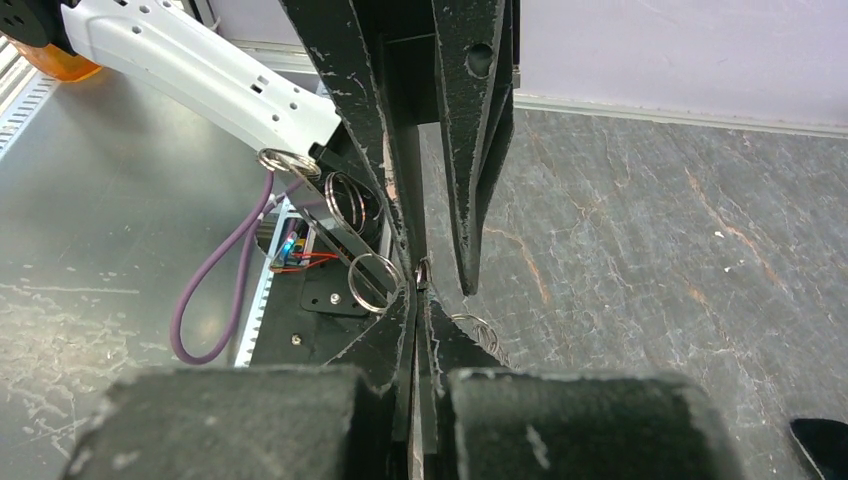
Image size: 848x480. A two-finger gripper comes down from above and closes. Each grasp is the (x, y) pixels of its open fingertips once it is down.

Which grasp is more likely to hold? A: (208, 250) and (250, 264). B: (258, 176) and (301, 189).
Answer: A

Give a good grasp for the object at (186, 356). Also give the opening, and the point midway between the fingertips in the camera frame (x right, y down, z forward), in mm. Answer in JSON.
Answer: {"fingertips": [[211, 248], [252, 259]], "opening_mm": 45, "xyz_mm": [-197, 13, 446]}

